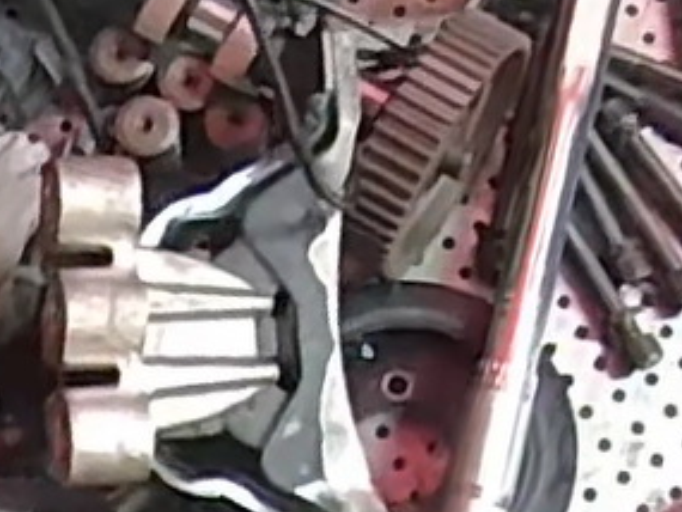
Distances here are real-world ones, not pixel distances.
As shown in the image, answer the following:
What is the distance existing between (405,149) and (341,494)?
0.13 meters

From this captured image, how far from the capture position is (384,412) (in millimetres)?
611

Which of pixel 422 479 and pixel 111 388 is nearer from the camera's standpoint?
pixel 111 388

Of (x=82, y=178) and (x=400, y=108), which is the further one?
(x=400, y=108)

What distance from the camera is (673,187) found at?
64.8 centimetres

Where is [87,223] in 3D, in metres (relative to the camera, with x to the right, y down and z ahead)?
(-0.079, -0.010, 0.448)

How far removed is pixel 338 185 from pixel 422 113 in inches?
1.64

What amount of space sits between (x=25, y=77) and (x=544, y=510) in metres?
0.30

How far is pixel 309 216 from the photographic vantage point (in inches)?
21.29

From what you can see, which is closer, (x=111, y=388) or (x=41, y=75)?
(x=111, y=388)

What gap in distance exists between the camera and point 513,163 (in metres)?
0.65

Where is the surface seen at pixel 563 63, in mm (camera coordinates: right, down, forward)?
(98, -85, 631)

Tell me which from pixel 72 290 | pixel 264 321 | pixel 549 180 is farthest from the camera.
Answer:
pixel 549 180

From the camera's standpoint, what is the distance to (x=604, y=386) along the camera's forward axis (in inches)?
24.62

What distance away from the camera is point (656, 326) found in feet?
2.06

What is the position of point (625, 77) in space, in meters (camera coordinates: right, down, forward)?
(0.131, -0.082, 0.658)

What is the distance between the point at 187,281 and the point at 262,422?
6.3 centimetres

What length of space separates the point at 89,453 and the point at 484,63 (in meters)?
0.22

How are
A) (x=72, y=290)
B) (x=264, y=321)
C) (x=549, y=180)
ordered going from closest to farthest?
(x=72, y=290), (x=264, y=321), (x=549, y=180)

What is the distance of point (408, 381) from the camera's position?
608 millimetres

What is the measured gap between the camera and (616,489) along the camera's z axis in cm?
60.8

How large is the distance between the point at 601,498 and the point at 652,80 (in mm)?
193

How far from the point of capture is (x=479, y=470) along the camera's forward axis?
0.56 metres
